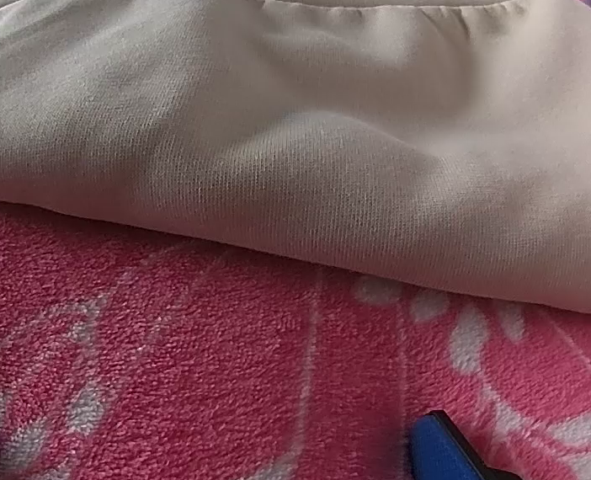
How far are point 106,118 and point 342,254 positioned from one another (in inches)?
2.86

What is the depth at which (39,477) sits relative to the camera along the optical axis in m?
0.099

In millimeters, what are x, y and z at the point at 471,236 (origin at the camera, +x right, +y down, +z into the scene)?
(46, -2, 134)

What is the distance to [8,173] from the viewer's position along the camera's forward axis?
133 mm

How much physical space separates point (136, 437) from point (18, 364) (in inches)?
1.50

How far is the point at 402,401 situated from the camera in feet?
0.409

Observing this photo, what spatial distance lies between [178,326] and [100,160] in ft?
0.160

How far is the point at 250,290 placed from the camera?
14.2 cm

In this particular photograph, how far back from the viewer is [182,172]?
134mm

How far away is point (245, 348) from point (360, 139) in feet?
0.207

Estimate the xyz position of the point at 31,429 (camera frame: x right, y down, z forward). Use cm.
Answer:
(-6.1, 4.5, 10.7)

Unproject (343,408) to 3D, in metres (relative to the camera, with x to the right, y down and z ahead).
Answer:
(0.012, 0.040, 0.122)

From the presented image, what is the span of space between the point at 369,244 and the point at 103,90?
0.279ft

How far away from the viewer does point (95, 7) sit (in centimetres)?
17.5

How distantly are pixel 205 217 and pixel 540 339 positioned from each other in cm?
10.2

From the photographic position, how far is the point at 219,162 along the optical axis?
134mm

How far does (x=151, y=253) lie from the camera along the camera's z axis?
14.8cm

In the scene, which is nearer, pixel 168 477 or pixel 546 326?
pixel 168 477

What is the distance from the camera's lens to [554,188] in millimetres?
139
